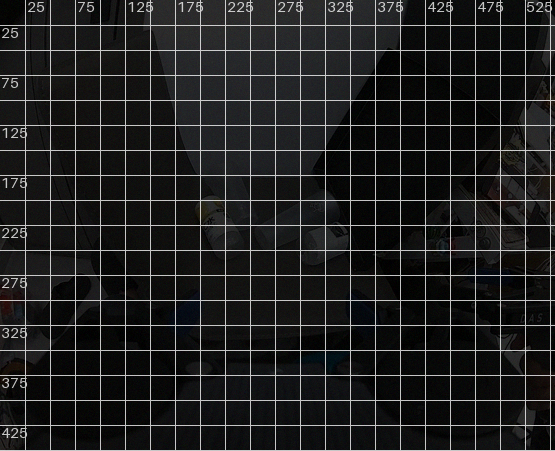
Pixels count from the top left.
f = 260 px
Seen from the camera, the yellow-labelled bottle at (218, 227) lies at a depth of 48.0 cm.
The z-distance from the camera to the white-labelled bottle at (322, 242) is 49.8 cm.
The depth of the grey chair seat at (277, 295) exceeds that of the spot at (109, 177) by 25.2 cm.
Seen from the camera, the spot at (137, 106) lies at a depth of 29.7 cm.
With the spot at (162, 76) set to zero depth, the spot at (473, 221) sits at -5.3 cm.
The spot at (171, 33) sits 38.6 cm from the camera.
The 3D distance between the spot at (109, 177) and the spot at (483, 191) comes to 59.1 cm.
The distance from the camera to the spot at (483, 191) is 37.5 cm.
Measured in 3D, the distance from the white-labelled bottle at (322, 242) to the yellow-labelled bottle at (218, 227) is 20.2 cm.
